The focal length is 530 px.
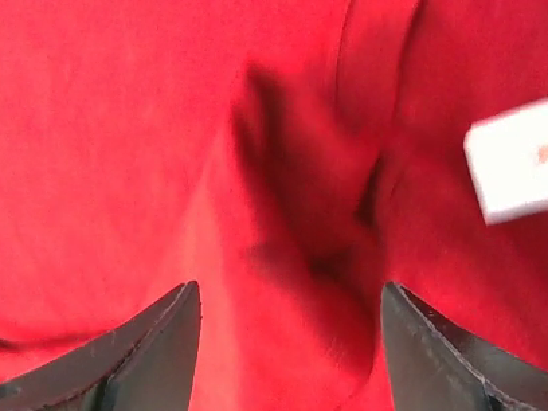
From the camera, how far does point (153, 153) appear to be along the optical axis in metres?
0.231

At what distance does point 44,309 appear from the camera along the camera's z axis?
34.5cm

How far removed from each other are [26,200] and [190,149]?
14.0 centimetres

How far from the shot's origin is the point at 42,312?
349 millimetres

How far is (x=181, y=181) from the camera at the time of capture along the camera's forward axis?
0.227 m

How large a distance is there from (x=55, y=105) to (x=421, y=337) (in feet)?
0.711

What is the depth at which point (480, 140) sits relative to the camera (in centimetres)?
15.1

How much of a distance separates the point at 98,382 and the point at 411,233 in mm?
113

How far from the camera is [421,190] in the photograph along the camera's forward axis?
16.2cm

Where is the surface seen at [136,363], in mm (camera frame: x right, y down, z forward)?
(-23, 27, 89)

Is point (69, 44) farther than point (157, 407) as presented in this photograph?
Yes

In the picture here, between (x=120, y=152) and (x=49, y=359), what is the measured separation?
0.189 metres

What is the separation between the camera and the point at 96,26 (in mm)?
221

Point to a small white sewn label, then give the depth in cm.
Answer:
(524, 157), 14.5 cm

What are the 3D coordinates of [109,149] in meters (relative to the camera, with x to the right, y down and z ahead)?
(-0.075, -0.025, 0.246)

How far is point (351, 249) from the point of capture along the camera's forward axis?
0.590ft

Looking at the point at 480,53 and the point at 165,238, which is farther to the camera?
the point at 165,238

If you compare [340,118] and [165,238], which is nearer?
[340,118]
